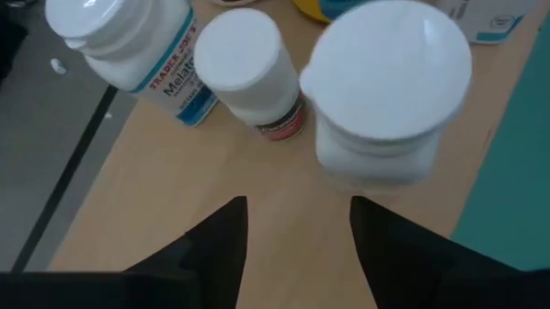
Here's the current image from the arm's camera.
shallower of the spot at x=8, y=211 and the spot at x=254, y=197: the spot at x=254, y=197
estimated depth of the spot at x=357, y=234: 3.9in
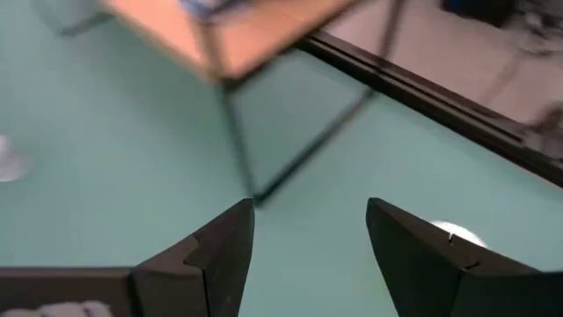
shallower of the spot at x=33, y=251 and the spot at x=186, y=40: the spot at x=186, y=40
estimated depth of the spot at x=52, y=189: 10.7in
